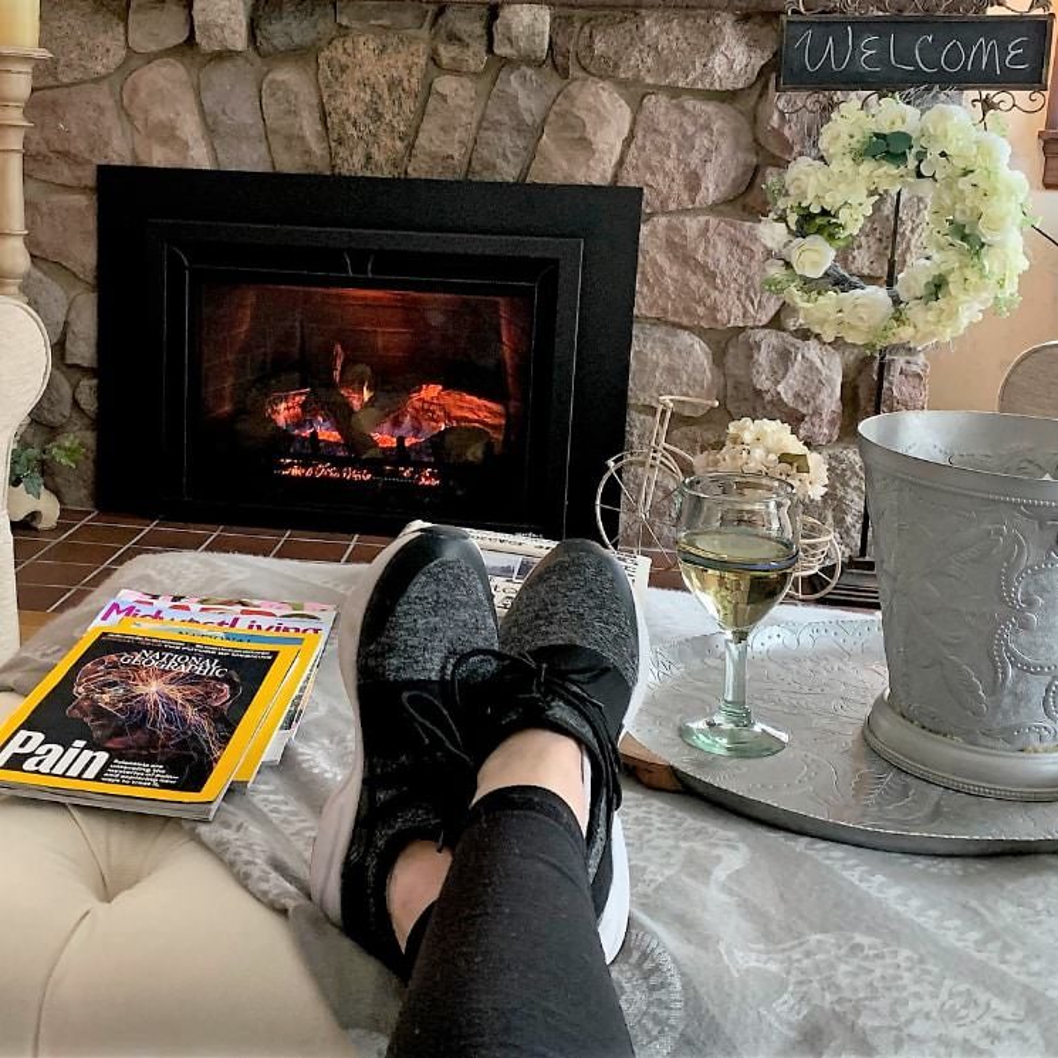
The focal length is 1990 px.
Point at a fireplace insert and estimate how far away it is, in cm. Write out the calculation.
Location: (362, 350)
Edge pixels: (102, 345), (626, 354)
Span in the image = sqrt((626 - 102)^2 + (354 - 345)^2) = 524 px
Actual span: about 88.0 cm
Distance = focal length * actual span / span in the image = 1990 * 88.0 / 524 = 334.2 cm
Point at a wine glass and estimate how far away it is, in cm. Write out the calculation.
Location: (736, 590)
Edge pixels: (733, 754), (736, 473)
Span in the image = sqrt((736 - 733)^2 + (754 - 473)^2) = 281 px
Actual span: about 21.4 cm
Distance = focal length * actual span / span in the image = 1990 * 21.4 / 281 = 151.6 cm
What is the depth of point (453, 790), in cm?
146.9
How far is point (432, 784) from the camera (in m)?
1.47
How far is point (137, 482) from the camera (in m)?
3.40
